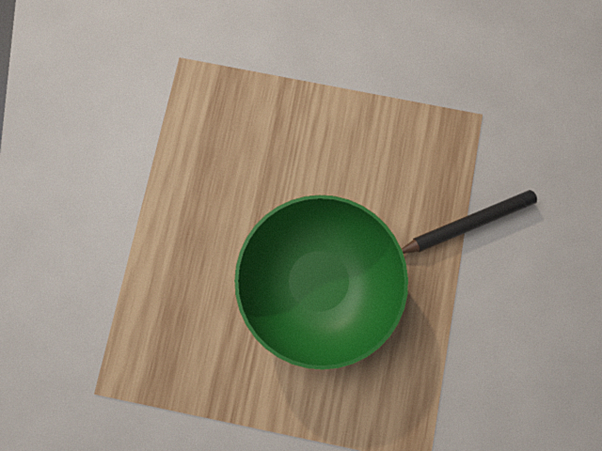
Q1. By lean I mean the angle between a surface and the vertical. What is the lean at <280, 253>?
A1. 53 degrees

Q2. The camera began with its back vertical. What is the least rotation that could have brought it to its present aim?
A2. 82 degrees

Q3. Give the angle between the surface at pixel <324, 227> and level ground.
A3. 44 degrees

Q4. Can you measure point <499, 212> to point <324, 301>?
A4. 177 mm

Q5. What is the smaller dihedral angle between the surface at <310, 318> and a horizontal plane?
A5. 10 degrees

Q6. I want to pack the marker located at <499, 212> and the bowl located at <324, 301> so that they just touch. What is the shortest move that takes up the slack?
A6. 21 mm

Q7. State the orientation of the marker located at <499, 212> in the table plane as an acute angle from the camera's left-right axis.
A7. 23 degrees

